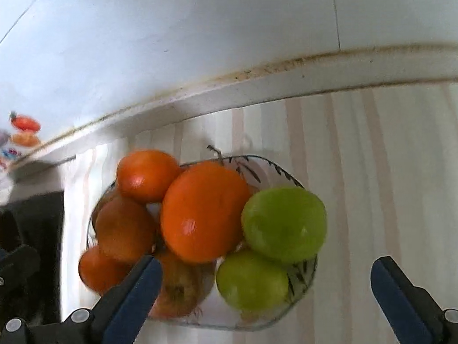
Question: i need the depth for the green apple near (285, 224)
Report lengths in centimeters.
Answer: 17.5

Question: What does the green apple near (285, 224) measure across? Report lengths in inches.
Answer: 2.3

